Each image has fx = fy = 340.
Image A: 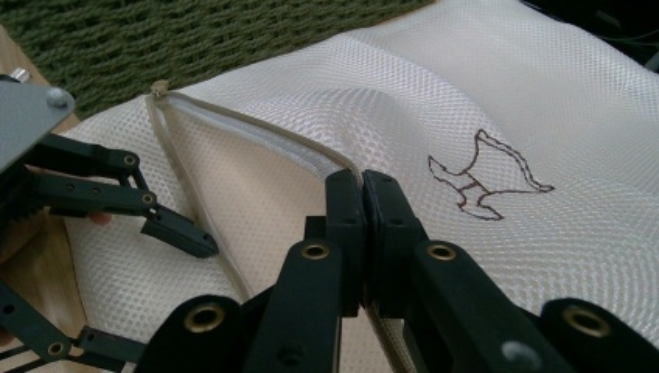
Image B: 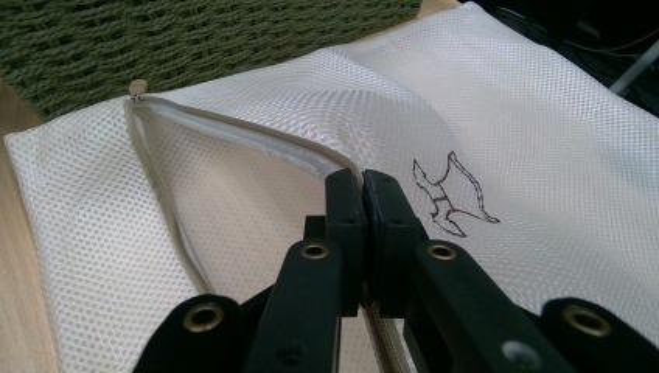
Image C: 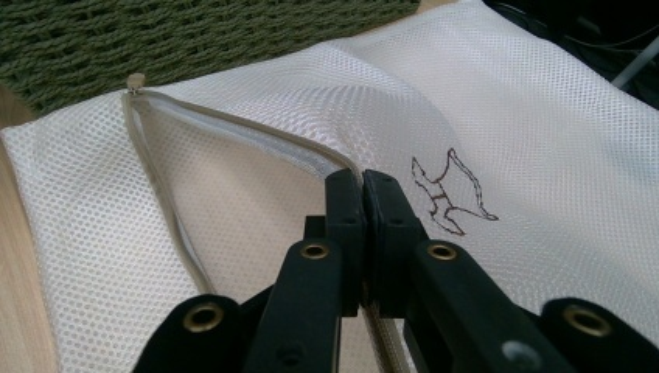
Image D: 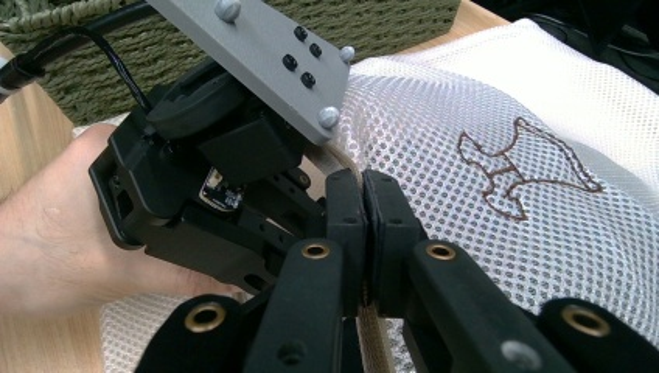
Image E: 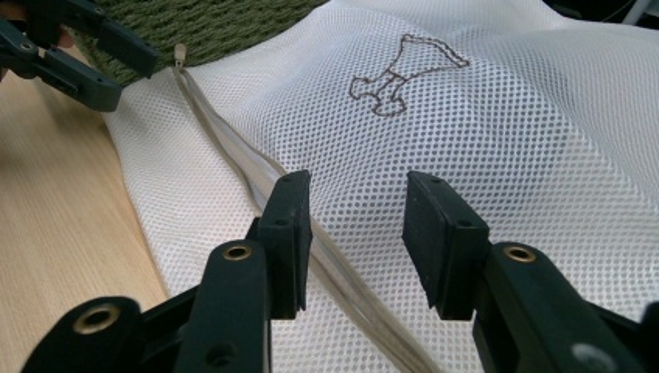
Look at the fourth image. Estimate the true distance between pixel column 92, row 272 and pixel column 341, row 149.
114 millimetres
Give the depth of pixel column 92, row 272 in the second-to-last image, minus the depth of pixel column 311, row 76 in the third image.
-141 millimetres
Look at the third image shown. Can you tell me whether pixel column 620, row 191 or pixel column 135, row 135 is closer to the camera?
pixel column 135, row 135
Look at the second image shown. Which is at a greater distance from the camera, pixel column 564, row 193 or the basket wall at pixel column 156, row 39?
pixel column 564, row 193
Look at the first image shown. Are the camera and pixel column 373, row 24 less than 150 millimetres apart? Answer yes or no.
no
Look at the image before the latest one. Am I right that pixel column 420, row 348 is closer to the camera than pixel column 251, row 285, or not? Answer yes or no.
yes
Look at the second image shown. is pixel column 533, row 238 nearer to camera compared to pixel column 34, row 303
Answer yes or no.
no
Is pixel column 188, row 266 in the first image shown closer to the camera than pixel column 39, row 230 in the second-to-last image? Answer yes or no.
no
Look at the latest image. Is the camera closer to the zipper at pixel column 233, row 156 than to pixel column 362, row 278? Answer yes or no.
no
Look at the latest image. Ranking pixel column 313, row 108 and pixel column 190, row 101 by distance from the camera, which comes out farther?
pixel column 190, row 101
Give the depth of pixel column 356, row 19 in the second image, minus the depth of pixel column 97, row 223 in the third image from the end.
122 millimetres
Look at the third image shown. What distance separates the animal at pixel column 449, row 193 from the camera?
247 millimetres
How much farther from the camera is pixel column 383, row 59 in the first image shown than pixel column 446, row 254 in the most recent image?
207 millimetres
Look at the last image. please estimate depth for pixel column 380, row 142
199 millimetres
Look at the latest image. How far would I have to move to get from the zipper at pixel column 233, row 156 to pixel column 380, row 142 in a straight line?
122 millimetres
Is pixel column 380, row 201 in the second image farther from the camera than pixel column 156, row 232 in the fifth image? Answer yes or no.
no
